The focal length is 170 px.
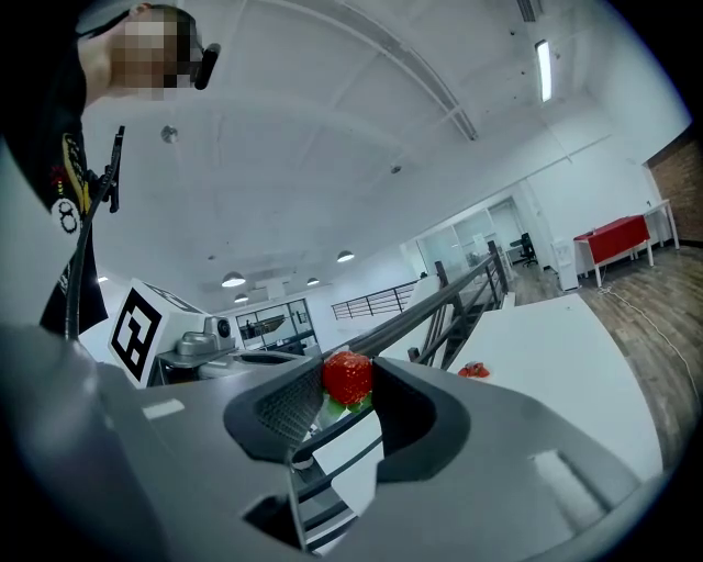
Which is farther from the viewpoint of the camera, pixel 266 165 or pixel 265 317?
pixel 265 317

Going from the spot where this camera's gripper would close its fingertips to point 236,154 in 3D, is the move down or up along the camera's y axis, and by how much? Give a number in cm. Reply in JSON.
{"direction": "up", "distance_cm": 199.8}

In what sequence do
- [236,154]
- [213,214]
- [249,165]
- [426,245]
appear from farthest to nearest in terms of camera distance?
[426,245], [213,214], [249,165], [236,154]

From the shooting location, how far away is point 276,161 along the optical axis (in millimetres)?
2358

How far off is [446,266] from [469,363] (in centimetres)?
582.8

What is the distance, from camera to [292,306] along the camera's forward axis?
7498 millimetres

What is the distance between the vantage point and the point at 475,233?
4.571 metres

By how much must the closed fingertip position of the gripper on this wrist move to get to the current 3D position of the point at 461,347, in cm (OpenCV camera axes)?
(73.4, 39.7, 81.0)

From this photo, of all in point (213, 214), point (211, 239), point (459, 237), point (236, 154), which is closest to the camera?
point (236, 154)

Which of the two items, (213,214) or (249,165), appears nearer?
(249,165)

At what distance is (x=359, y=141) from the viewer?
8.001 feet

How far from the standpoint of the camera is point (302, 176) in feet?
9.411

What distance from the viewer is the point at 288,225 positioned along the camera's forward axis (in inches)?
164.06

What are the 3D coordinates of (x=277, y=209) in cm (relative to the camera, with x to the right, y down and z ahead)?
(-168.7, -160.8, 347.9)

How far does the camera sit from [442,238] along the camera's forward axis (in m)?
5.321

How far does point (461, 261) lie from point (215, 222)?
7.139 m

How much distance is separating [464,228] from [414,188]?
2431 mm

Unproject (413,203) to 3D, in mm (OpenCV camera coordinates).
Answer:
(1686, -2009, 4049)

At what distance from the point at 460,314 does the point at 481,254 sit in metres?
5.127

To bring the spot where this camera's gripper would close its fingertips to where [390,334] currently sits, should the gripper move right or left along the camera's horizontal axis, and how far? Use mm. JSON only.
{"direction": "right", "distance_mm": 151}

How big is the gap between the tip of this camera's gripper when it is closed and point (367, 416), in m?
0.576

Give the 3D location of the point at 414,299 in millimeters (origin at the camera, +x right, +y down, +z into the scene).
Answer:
(1319, 422, 3260)

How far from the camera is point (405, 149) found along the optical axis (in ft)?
9.272

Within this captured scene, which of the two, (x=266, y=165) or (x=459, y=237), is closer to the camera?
(x=266, y=165)

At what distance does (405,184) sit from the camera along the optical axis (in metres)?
4.017

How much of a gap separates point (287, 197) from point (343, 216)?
180.3cm

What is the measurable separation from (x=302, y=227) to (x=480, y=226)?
5550 millimetres
